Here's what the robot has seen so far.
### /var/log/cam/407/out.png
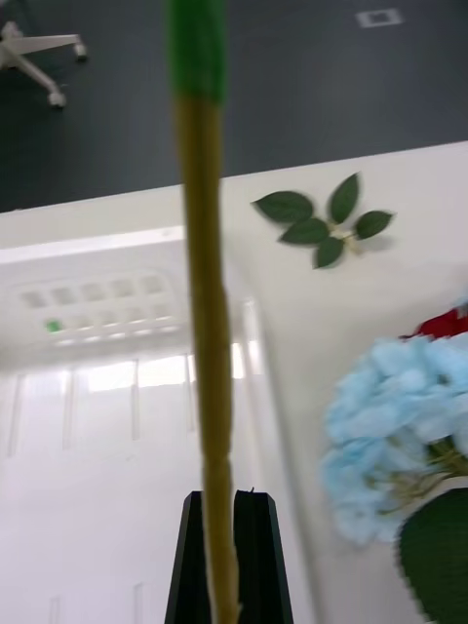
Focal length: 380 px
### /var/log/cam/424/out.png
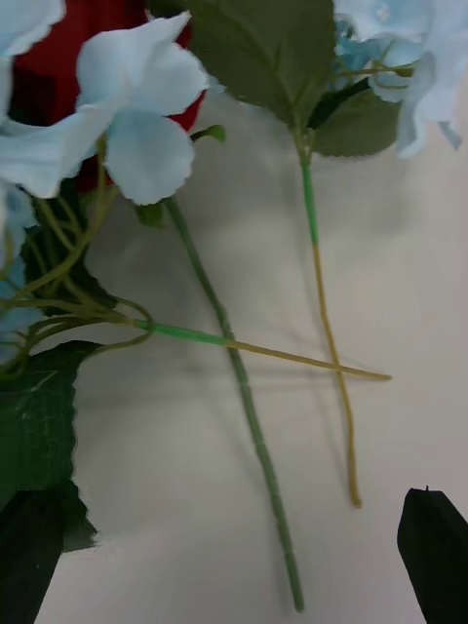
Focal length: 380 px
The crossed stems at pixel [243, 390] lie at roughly 211 mm from the camera.
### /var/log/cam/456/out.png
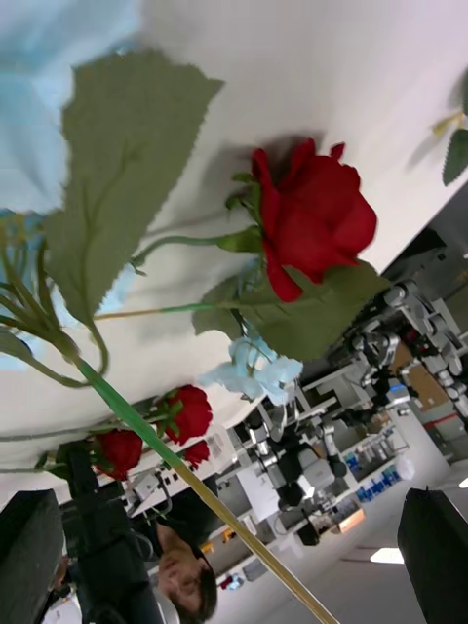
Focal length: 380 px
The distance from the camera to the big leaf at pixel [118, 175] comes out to 145 mm.
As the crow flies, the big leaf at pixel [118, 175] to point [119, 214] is 16 mm.
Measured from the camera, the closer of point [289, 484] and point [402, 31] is point [402, 31].
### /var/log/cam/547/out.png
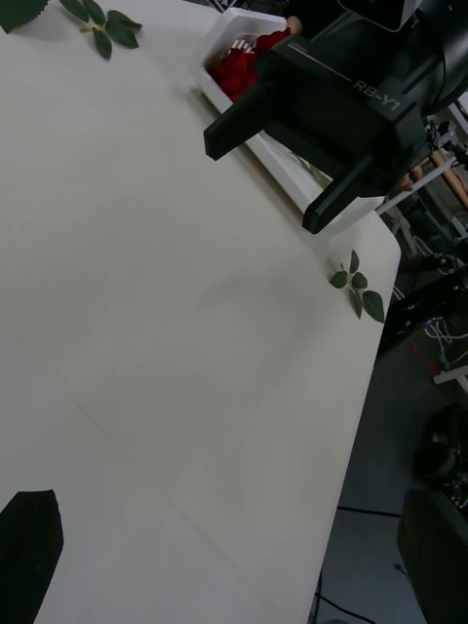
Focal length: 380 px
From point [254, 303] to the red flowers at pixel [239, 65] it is 386 mm.
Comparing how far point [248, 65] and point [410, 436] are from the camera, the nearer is point [248, 65].
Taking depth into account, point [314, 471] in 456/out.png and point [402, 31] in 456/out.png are 2524 mm apart.
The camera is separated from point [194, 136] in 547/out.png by 557 mm.
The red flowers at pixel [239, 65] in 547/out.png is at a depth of 583 mm.
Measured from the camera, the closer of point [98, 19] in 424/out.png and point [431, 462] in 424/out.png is point [98, 19] in 424/out.png.
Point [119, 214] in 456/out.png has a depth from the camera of 155 mm.
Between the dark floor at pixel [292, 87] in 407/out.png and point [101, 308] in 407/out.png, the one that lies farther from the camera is the dark floor at pixel [292, 87] in 407/out.png.
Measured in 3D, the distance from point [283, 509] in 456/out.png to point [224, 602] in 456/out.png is 3839 mm.
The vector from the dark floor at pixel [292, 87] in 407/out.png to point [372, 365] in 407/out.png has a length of 1921 mm.
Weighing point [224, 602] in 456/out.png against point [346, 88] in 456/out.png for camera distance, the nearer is point [346, 88] in 456/out.png.
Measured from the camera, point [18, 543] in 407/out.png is 296 mm away.
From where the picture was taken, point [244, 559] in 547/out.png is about 310 mm away.
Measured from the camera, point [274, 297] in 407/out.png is 399 mm away.
